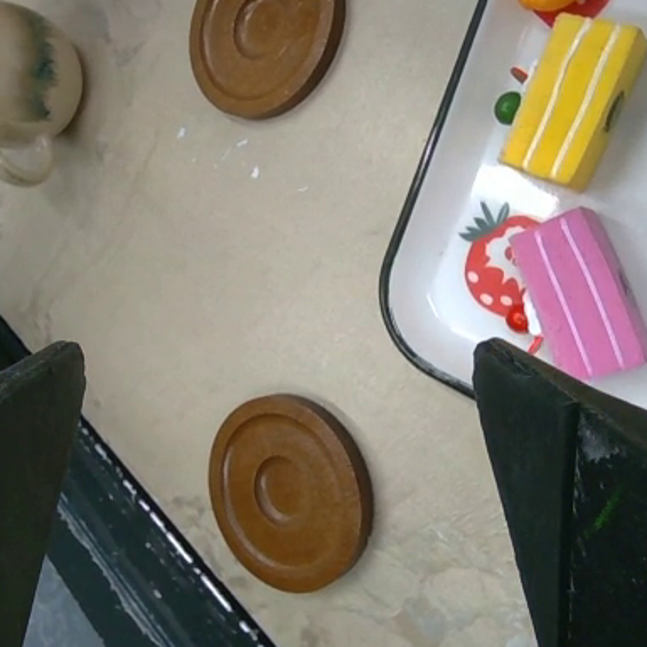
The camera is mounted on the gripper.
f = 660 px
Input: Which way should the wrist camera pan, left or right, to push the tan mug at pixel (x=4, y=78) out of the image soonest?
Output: Right
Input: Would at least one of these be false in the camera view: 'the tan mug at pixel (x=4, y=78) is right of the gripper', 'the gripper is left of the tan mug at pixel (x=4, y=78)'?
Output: Yes
